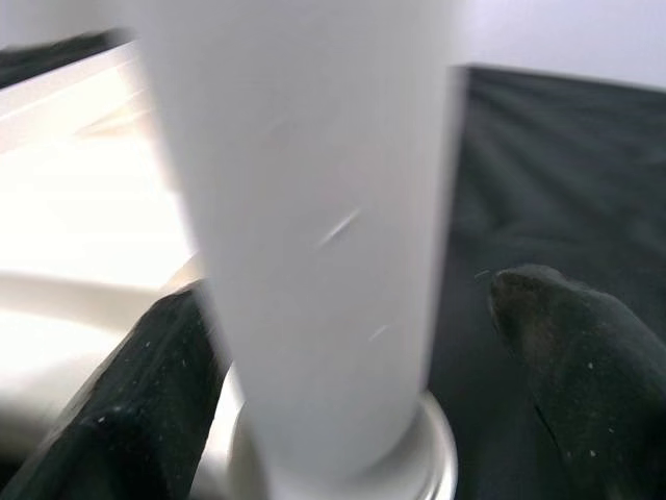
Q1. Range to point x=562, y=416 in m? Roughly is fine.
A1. 0.07 metres

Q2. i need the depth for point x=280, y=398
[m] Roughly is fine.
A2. 0.07 metres

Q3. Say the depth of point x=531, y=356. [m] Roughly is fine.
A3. 0.08 metres

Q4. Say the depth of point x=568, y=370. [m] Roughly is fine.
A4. 0.07 metres

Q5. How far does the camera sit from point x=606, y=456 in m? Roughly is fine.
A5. 0.06 metres

